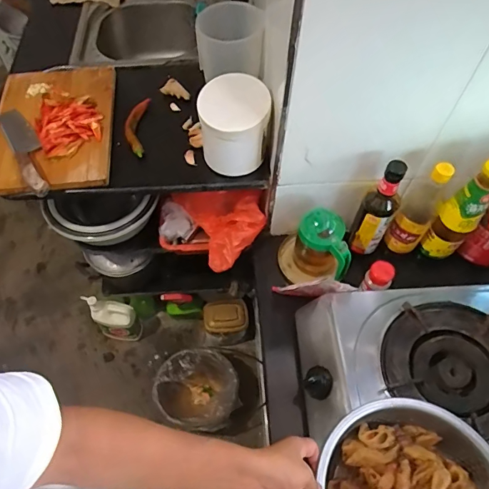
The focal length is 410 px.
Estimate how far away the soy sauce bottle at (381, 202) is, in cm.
74.4
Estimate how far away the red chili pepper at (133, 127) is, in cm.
82.4
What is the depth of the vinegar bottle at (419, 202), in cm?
74.2
